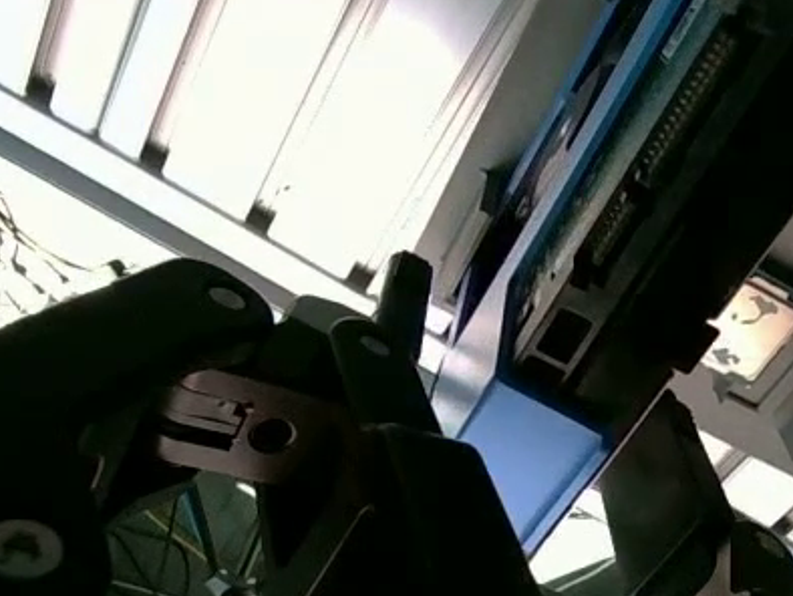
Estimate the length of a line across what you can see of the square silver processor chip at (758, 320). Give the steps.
Actual size ≈ 3.4 cm
Edges: (716, 371), (783, 291)
Size in pixels = √((783 - 716)² + (371 - 291)²) = 104 px
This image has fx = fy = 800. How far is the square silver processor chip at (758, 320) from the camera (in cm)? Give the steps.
Distance from the camera = focal length × actual size / size in pixels = 800 × 3.4 / 104 = 26.2 cm
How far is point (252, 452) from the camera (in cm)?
10.6
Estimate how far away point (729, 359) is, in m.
0.27
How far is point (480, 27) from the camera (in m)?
0.24
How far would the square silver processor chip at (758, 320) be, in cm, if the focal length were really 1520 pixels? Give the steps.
Distance from the camera = focal length × actual size / size in pixels = 1520 × 3.4 / 104 = 49.7 cm
